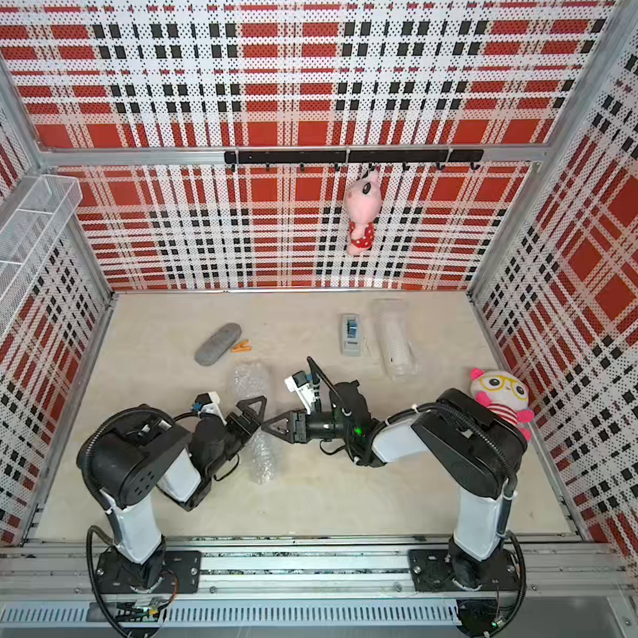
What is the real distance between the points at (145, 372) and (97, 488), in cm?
58.1
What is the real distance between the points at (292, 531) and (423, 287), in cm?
84.7
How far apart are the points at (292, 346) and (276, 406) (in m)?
0.23
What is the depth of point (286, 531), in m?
0.80
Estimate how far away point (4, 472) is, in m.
0.81
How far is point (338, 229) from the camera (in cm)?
112.0
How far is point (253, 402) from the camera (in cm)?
85.8
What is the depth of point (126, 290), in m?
1.28
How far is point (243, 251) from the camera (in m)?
1.18
